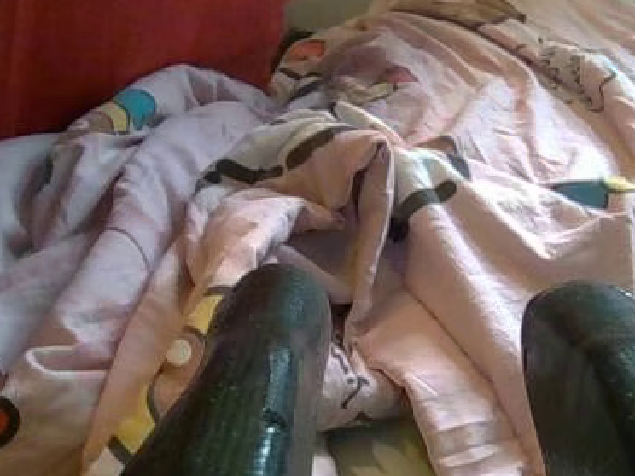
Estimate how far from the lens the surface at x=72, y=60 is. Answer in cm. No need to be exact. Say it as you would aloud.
Forty-three centimetres.

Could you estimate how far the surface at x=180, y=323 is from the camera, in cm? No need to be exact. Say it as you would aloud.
Twenty-seven centimetres.

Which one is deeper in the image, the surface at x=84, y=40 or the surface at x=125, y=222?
The surface at x=84, y=40.

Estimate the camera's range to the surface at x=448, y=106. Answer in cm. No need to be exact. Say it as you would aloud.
Fifty-nine centimetres.

